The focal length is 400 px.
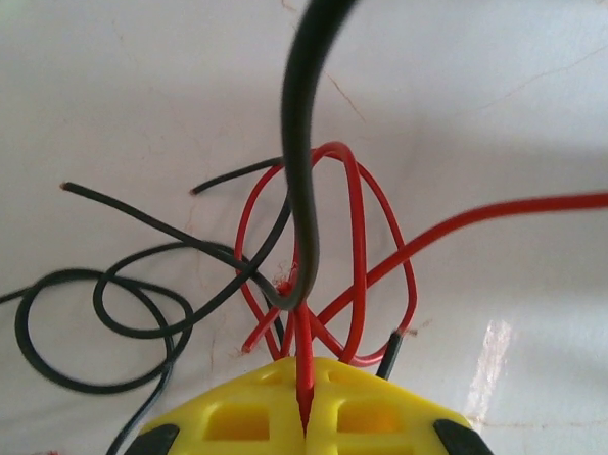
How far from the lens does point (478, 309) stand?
17.7cm

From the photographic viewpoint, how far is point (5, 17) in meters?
0.214

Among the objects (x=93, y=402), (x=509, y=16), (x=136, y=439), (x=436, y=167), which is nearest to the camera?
(x=136, y=439)

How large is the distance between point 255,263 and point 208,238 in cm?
2.5

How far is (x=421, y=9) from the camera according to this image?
229 mm

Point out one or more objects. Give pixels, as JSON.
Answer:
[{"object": "red cable", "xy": [306, 380]}, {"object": "black cable", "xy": [299, 181]}]

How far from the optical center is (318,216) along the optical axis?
0.187 metres

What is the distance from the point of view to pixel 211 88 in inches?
8.12

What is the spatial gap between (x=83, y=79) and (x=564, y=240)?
0.251 meters

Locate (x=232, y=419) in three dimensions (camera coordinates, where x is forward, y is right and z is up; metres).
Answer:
(0.072, -0.013, -0.035)

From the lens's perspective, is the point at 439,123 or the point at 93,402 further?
the point at 439,123

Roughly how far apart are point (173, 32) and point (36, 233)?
0.411 feet

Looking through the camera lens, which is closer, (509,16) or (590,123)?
(590,123)

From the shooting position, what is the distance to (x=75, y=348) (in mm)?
164

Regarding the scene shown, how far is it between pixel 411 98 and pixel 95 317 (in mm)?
183

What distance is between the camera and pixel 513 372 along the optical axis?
0.555 ft

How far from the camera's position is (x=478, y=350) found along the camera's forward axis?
17.1 cm

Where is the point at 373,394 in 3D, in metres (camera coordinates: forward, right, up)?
(0.073, 0.013, -0.031)
